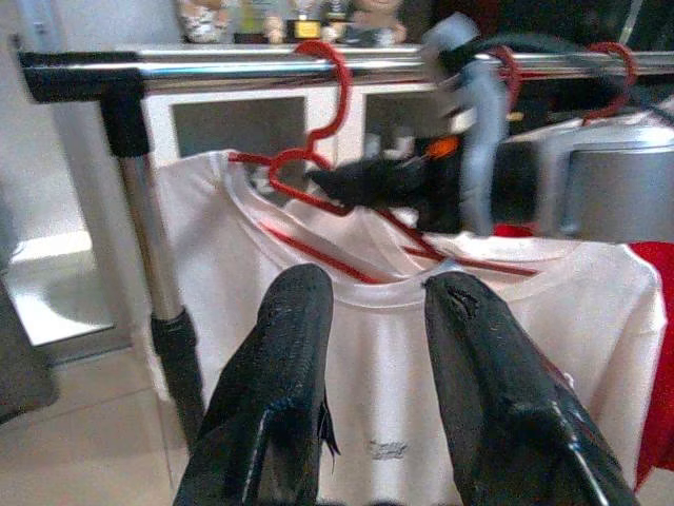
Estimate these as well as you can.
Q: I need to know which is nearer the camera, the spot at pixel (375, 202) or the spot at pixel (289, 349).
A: For the spot at pixel (375, 202) versus the spot at pixel (289, 349), closer to the camera is the spot at pixel (289, 349).
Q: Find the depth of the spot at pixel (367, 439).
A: Looking through the camera, the spot at pixel (367, 439) is about 40.8 centimetres away.
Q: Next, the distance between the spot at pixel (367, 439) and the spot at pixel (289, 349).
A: A string stretched from the spot at pixel (367, 439) to the spot at pixel (289, 349) would measure 37.7 centimetres.
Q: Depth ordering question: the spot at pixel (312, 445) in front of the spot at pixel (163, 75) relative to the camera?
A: Yes.
